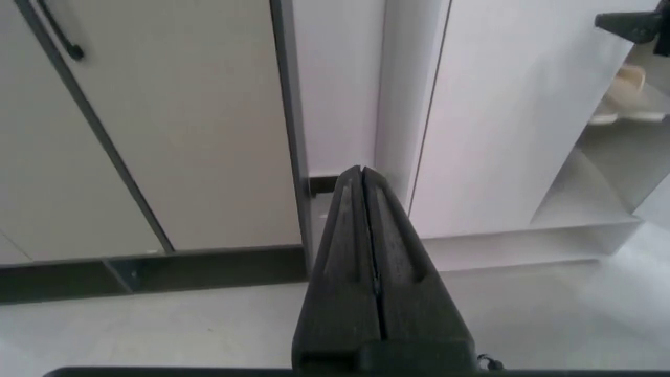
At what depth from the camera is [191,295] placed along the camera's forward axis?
29.38 inches

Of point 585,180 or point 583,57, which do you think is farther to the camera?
point 585,180

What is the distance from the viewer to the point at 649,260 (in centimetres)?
79.7

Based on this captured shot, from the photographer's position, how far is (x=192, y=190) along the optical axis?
545 mm

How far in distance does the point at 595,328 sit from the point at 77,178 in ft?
3.191

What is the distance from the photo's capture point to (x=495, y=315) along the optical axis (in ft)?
2.336

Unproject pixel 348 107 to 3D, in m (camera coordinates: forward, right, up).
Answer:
(0.796, 0.034, 0.200)

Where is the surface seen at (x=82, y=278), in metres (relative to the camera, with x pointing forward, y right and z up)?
(0.752, -0.556, -0.188)

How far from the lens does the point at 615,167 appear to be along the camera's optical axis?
2.437 ft

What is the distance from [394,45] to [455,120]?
0.654 feet

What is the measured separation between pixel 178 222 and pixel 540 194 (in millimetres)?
653

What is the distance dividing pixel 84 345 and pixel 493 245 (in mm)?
900

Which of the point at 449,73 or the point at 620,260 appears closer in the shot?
the point at 449,73

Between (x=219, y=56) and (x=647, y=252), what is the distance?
3.370 feet

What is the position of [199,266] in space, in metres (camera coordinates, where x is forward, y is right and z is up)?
(0.767, -0.301, -0.165)

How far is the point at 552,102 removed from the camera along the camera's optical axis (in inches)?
19.15

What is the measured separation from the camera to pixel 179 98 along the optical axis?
427 millimetres

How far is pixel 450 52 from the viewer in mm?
426

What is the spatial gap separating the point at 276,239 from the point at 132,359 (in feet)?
1.212

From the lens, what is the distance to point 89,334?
2.273 ft

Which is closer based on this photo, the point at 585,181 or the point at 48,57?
the point at 48,57
